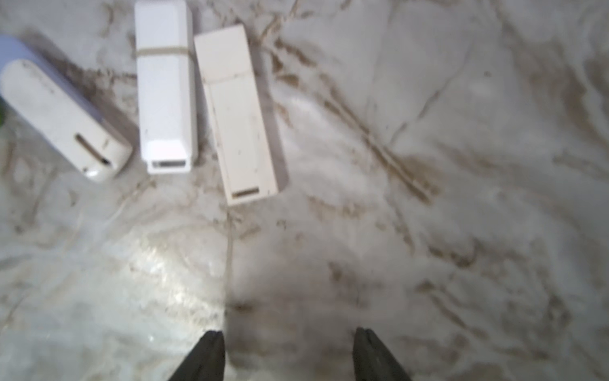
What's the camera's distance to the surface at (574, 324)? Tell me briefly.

Approximately 10.4 centimeters.

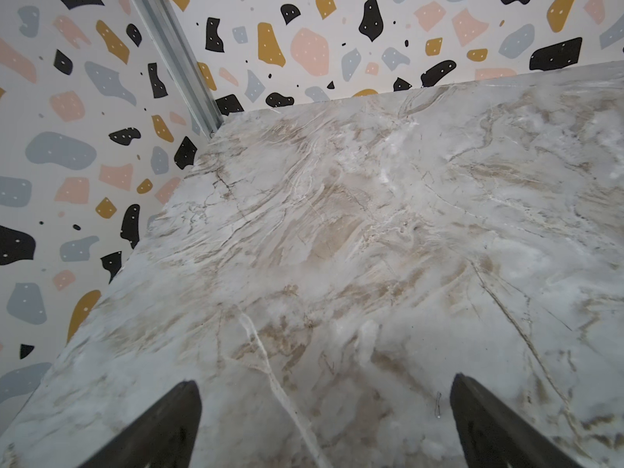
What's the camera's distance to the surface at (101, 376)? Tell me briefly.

Approximately 20.2 centimeters.

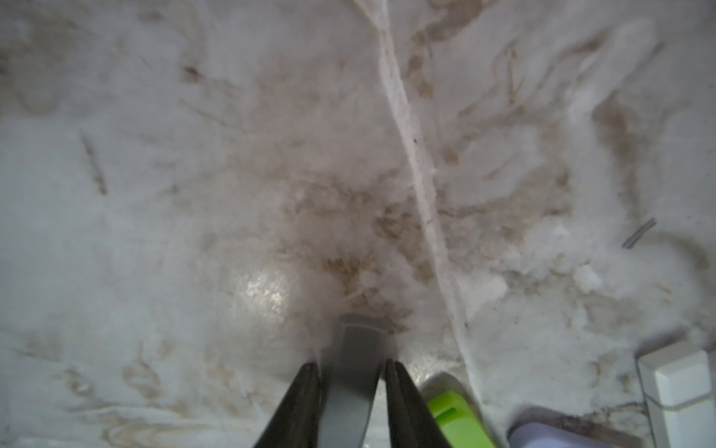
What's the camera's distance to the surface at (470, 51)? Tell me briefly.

Approximately 7.1 centimeters.

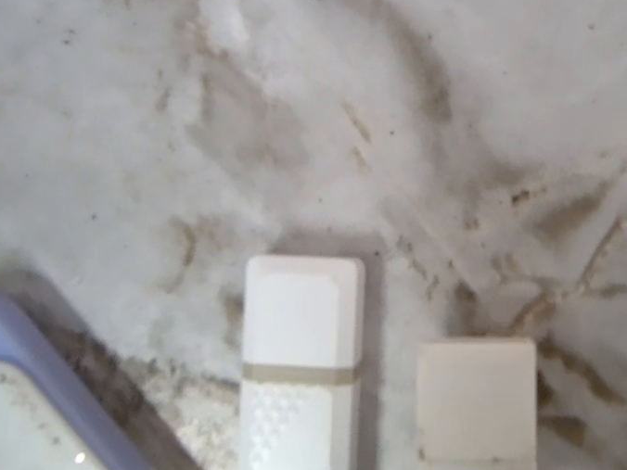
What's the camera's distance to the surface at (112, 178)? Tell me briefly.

Approximately 11.9 centimeters.

